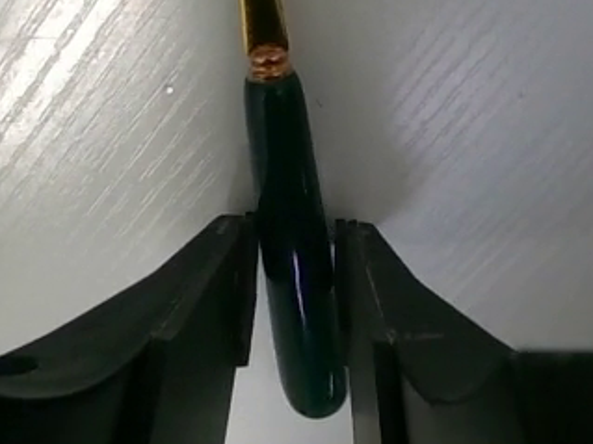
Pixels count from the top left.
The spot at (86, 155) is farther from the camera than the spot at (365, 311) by 1.9 in.
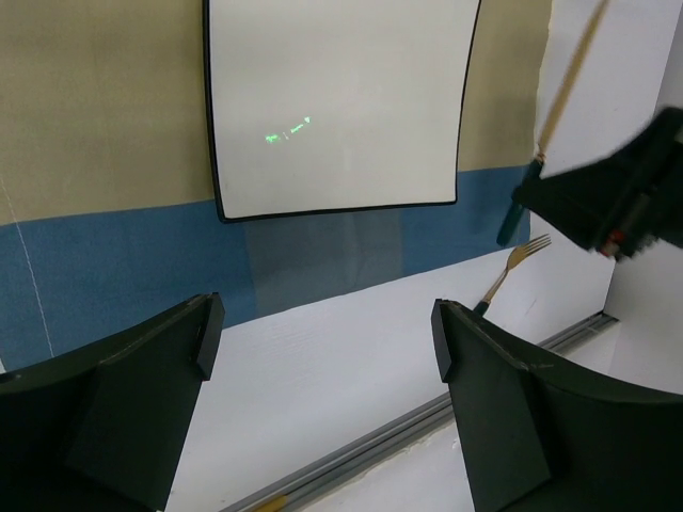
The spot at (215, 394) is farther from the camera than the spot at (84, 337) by 2.8 in.
